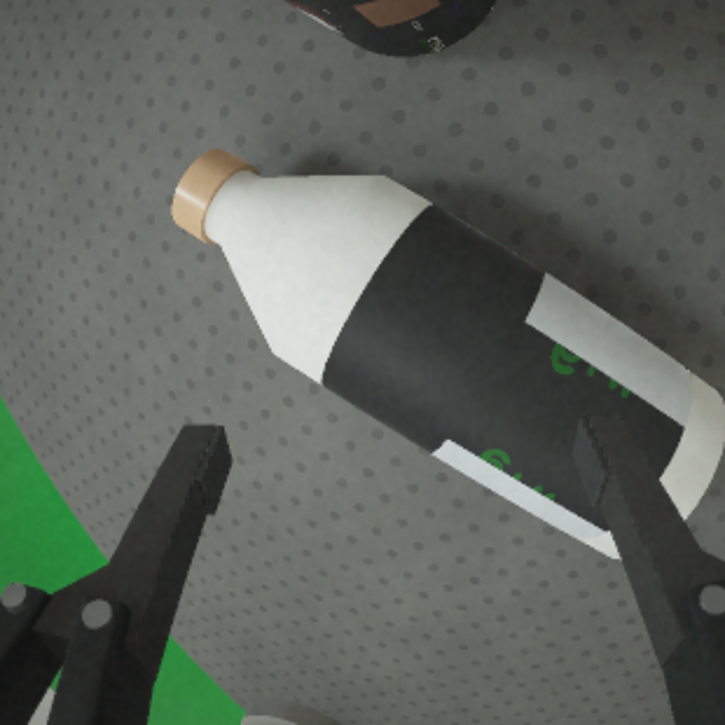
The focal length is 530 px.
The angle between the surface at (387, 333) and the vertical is 82°.
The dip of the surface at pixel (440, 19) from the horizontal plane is 90°.
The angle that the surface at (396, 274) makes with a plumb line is 58°.
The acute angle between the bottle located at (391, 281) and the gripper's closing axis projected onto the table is 30°.
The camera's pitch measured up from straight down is 28°.
